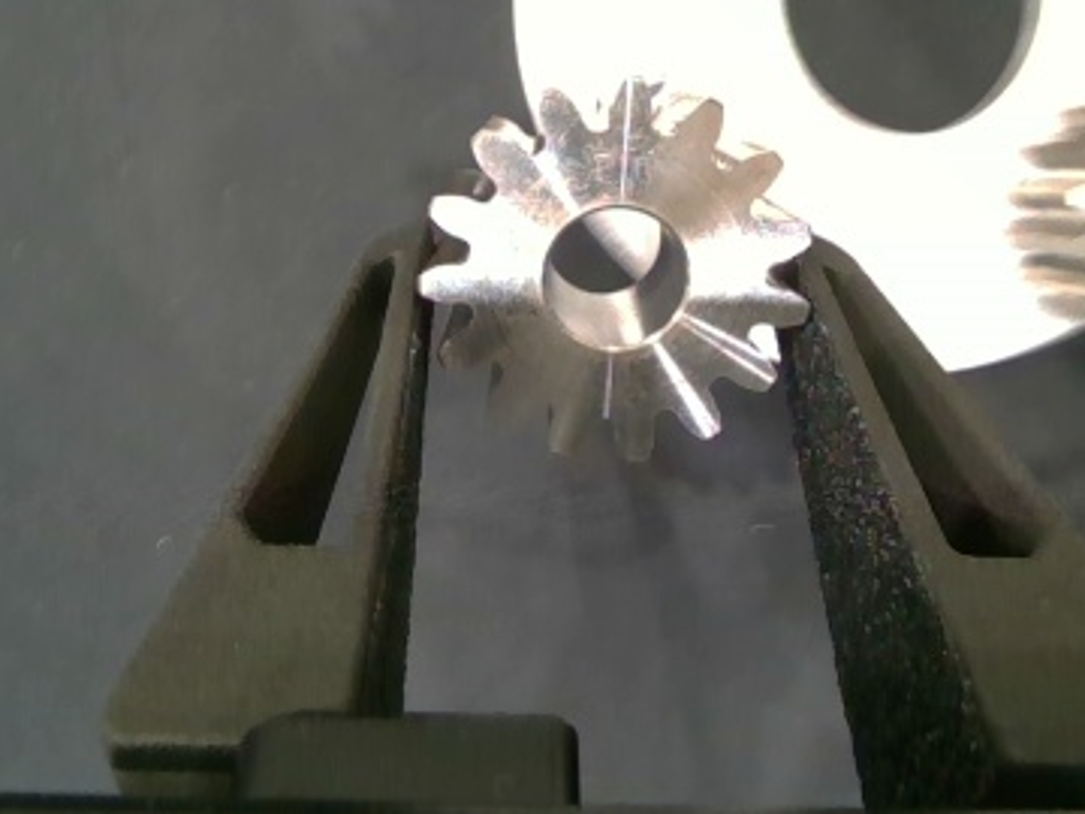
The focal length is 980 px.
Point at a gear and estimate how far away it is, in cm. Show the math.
Pixel: (661, 284)
Edges: (474, 137), (751, 387)
Span in the image = √((751 - 474)² + (387 - 137)²) = 373 px
Real span ≈ 4.0 cm
Distance = focal length · real span / span in the image = 980 · 4.0 / 373 = 10.5 cm
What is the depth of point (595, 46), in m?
0.175
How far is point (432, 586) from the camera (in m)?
0.194
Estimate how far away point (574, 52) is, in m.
0.175
